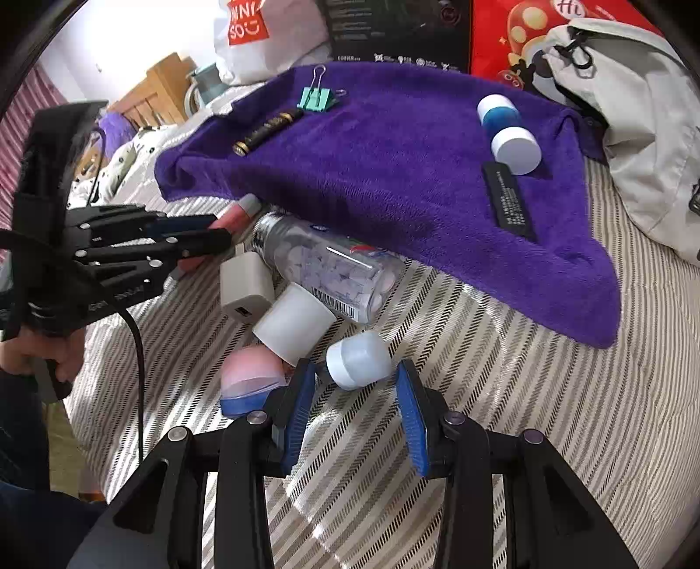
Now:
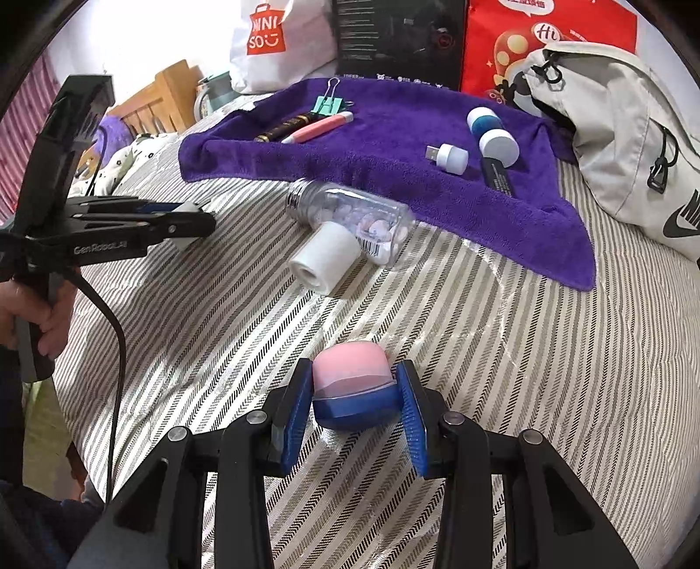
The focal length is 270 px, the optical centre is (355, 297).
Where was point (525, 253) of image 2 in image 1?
[538, 307]
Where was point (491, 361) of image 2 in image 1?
hidden
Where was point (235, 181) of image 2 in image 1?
[213, 201]
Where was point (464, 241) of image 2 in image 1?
[465, 287]
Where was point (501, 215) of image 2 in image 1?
[511, 265]
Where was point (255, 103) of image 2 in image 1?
[233, 104]
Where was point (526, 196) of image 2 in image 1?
[547, 216]
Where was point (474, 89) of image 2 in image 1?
[485, 71]
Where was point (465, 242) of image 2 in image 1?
[465, 288]
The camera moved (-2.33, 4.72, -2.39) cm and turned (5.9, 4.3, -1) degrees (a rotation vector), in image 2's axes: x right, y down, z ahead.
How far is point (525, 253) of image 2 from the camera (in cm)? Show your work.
Match in image 1: (538, 307)
Lens distortion: too large to triangulate
Estimated depth ≈ 14.5 cm
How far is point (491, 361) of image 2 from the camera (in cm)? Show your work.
Match in image 1: hidden, so can't triangulate
Estimated depth ≈ 12.6 cm
